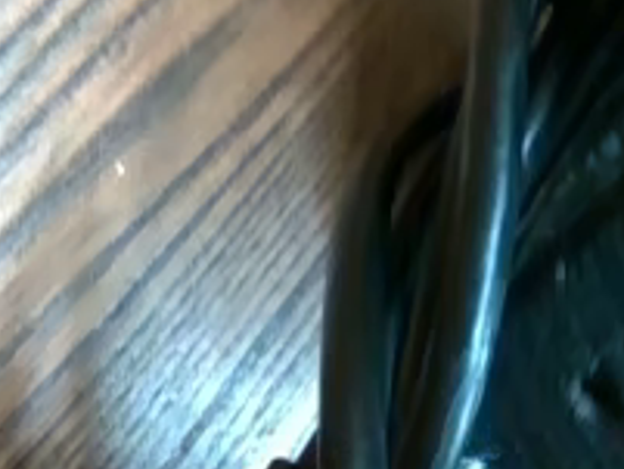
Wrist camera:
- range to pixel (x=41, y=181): 11.9 centimetres.
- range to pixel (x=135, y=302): 12.7 centimetres.
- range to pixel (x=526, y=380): 9.7 centimetres.
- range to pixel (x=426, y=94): 15.2 centimetres.
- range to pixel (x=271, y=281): 13.9 centimetres.
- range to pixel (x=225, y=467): 13.7 centimetres.
